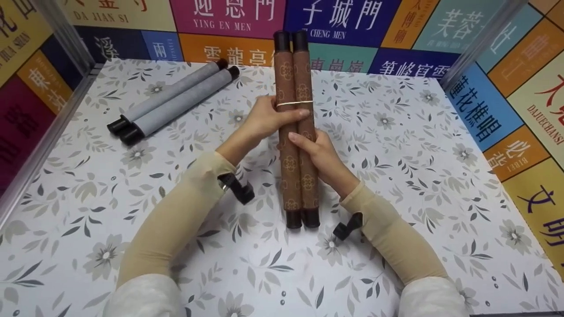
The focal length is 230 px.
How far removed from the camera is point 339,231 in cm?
44.7

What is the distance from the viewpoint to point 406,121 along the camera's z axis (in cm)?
69.1

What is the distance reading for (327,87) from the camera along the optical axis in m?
0.740

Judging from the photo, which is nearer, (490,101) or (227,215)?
(227,215)

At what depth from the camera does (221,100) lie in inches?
26.22

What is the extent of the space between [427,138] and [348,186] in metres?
0.398

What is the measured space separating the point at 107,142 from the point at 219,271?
1.345 ft

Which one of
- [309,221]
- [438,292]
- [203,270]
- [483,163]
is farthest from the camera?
[483,163]

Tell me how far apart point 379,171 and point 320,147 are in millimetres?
237

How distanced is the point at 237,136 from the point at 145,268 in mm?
230

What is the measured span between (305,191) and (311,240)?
104mm

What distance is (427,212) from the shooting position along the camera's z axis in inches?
20.93

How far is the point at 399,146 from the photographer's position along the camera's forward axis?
63.3 centimetres

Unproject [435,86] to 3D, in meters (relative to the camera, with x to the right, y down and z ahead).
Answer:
(0.548, -0.261, 0.802)

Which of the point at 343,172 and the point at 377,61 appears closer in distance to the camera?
the point at 343,172

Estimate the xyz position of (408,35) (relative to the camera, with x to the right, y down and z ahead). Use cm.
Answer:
(39.7, -38.3, 70.0)

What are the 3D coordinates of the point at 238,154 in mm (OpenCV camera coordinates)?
(-64, -13, 386)

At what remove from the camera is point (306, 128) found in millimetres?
441

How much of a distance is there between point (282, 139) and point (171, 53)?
53.2cm

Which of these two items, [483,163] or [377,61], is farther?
[377,61]

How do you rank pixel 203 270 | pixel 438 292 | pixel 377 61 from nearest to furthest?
pixel 438 292 < pixel 203 270 < pixel 377 61

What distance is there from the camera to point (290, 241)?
46.3 cm

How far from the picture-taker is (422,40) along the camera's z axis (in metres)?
0.716
